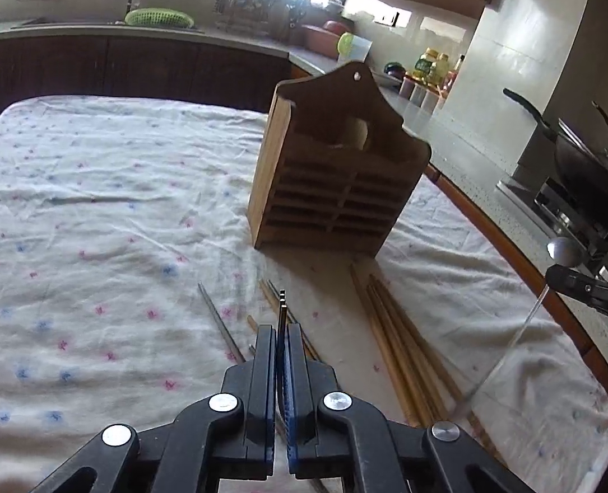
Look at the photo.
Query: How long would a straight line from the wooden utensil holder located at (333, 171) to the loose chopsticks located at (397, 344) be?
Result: Measured in 3D, the distance from the wooden utensil holder located at (333, 171) to the loose chopsticks located at (397, 344) is 159 mm.
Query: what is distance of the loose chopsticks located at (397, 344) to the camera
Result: The camera is separated from the loose chopsticks located at (397, 344) by 282 mm.
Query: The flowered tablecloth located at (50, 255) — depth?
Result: The distance from the camera to the flowered tablecloth located at (50, 255) is 226 mm.
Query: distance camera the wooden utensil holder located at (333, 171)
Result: From the viewpoint of this photo, the wooden utensil holder located at (333, 171) is 291 mm away.
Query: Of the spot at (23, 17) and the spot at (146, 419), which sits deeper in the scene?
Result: Seen from the camera, of the spot at (23, 17) and the spot at (146, 419) the further one is the spot at (23, 17).
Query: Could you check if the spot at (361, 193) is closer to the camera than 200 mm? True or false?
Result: False
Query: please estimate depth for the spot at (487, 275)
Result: Seen from the camera, the spot at (487, 275) lies at a depth of 438 mm.
